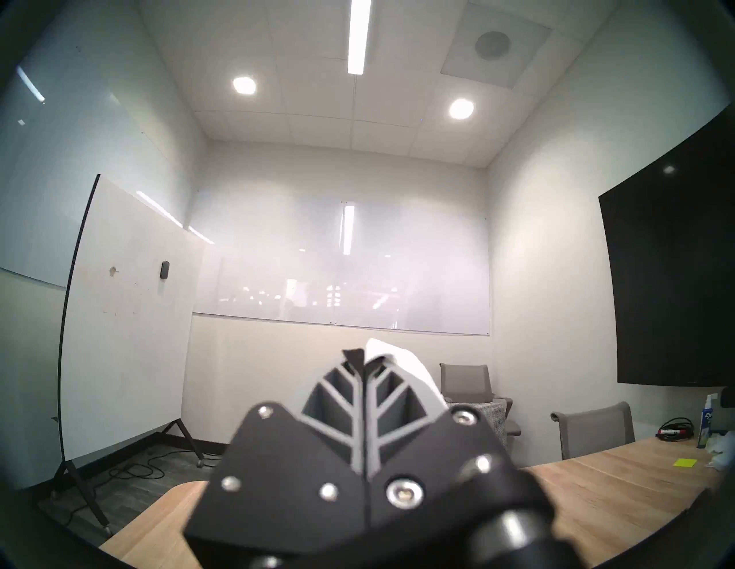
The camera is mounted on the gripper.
For this image, determine the depth of the spot at (296, 339).
A. 2.36 meters
B. 9.65 meters
C. 3.78 meters
D. 6.04 meters
A

Which is the far one, the spot at (602, 103) or the spot at (162, 99)?
A. the spot at (602, 103)
B. the spot at (162, 99)
B

Which lies at the greater depth: the spot at (587, 172) or the spot at (412, 236)?
A. the spot at (587, 172)
B. the spot at (412, 236)
B

Quick one: depth of the spot at (599, 430)?
A. 0.87 meters
B. 1.37 meters
A

I'd like the distance from the camera to the spot at (395, 334).
A. 3.57 meters
B. 2.45 meters
B

If I drew a straight line from the spot at (602, 103) to the spot at (395, 334), how long would it be?
A. 14.06 meters
B. 4.08 meters
C. 7.58 meters
D. 2.20 meters
D

